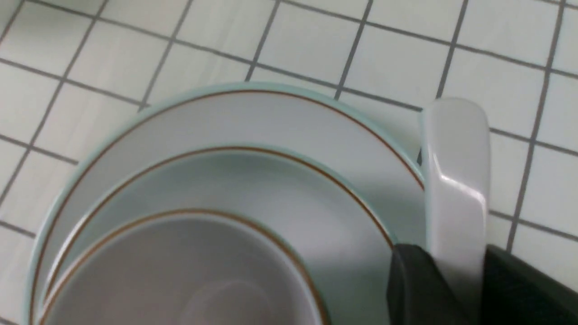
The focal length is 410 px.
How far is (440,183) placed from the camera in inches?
4.54

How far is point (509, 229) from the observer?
185 mm

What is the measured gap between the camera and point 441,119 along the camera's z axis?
4.68 inches

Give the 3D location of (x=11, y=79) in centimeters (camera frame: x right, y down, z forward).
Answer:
(-15.5, -5.0, 22.3)

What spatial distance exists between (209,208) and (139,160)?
4.0 centimetres

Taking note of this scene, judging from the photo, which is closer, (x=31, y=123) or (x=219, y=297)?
(x=219, y=297)

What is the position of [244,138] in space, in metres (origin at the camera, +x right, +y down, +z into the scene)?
(-0.025, -0.015, 0.191)

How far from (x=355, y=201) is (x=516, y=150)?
0.272 feet

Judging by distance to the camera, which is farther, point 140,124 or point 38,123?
point 38,123

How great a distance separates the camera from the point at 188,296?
0.592 feet

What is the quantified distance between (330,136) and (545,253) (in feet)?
0.35

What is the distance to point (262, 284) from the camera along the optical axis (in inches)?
7.13

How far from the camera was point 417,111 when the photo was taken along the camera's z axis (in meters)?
0.20

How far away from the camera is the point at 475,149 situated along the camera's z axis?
11.7cm

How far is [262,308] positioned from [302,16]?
15.0 centimetres

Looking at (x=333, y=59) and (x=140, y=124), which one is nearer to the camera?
(x=140, y=124)

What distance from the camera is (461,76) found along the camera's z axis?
0.21m

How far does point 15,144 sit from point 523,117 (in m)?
0.26

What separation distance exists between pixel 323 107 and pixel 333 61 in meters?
0.04

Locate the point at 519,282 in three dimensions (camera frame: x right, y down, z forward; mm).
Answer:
(51, 26, 95)

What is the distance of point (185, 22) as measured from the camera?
22.4 cm
